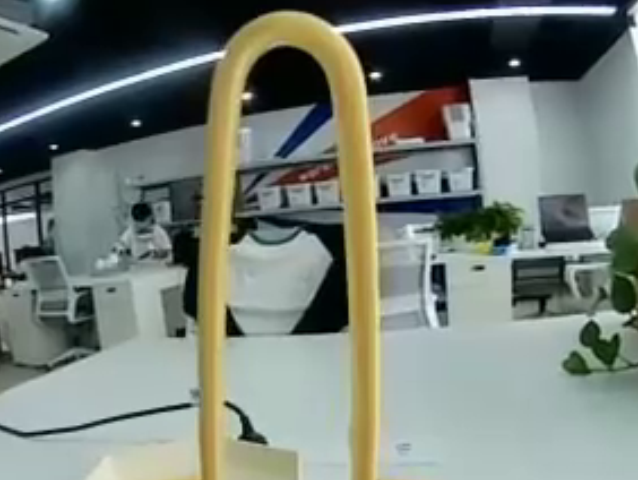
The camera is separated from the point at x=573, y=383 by 0.6 m.
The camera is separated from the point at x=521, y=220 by 3.0 m.
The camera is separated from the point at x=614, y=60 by 3.6 m.
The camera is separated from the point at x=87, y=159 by 5.1 m.
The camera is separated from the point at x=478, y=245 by 2.9 m.
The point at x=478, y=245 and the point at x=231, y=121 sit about 3.0 m from each other.
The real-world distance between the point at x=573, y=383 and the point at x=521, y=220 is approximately 2.6 m.
